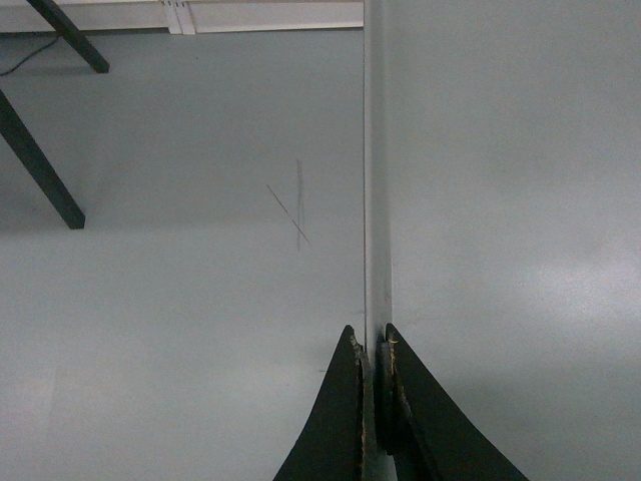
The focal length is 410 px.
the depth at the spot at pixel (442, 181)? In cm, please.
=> 12.4
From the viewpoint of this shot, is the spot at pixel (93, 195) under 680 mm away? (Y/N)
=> N.
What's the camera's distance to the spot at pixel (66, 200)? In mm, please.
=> 977
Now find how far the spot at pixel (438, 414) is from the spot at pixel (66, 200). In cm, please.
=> 113.0
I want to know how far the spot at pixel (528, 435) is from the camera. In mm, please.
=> 102
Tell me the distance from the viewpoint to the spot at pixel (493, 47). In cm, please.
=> 13.5
